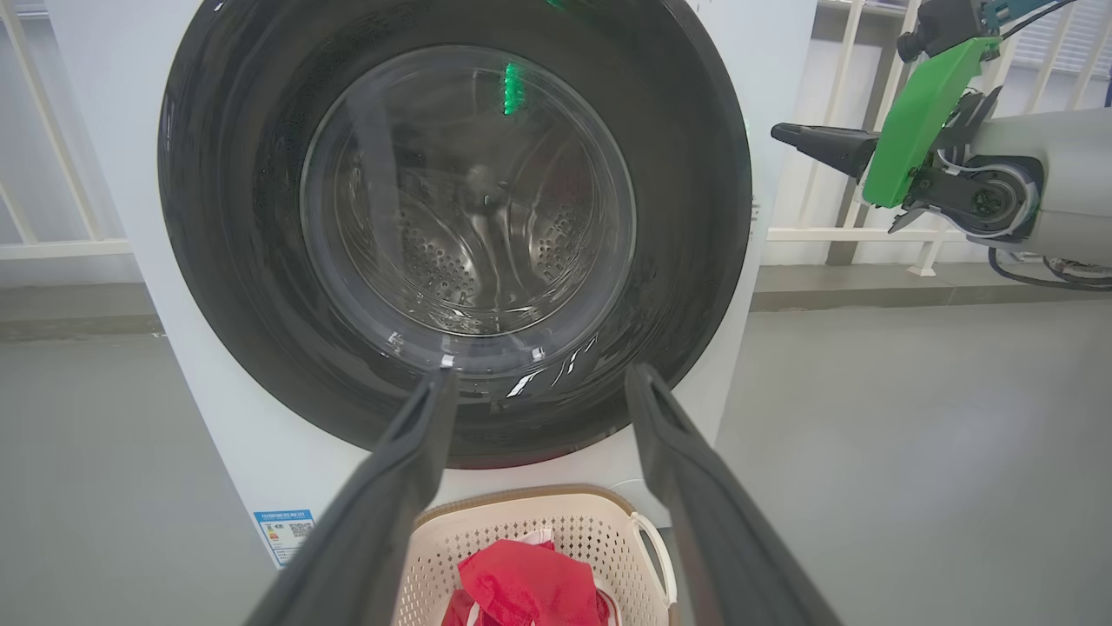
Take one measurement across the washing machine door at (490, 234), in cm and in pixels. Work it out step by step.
True size ≈ 45.4 cm
Endpoints: (169, 234), (747, 234)
Size in pixels = 747 - 169 = 578 px
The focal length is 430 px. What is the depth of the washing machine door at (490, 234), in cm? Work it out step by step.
Distance from the camera = focal length × true size / size in pixels = 430 × 45.4 / 578 = 33.8 cm
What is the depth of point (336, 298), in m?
0.399
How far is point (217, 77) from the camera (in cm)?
27.5
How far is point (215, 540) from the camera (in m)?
0.579
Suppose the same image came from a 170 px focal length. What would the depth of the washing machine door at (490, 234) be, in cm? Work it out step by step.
Distance from the camera = focal length × true size / size in pixels = 170 × 45.4 / 578 = 13.4 cm
